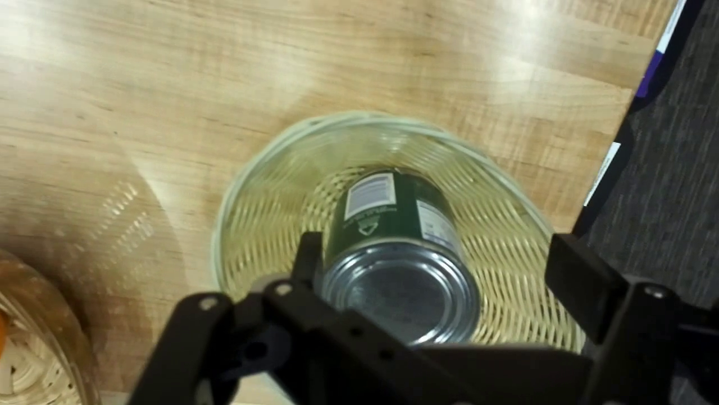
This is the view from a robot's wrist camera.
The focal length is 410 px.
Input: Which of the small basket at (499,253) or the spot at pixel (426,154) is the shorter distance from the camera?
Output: the spot at pixel (426,154)
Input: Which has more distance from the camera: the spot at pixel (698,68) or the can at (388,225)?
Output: the spot at pixel (698,68)
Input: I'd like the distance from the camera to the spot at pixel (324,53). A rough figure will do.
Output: roughly 21 cm
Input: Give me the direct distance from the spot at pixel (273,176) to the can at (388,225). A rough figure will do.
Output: roughly 7 cm
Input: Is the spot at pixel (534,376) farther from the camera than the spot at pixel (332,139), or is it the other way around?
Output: the spot at pixel (332,139)
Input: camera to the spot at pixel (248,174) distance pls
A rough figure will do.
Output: roughly 18 cm
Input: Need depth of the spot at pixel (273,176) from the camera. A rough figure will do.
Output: roughly 19 cm
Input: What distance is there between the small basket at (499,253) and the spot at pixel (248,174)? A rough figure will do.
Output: roughly 15 cm
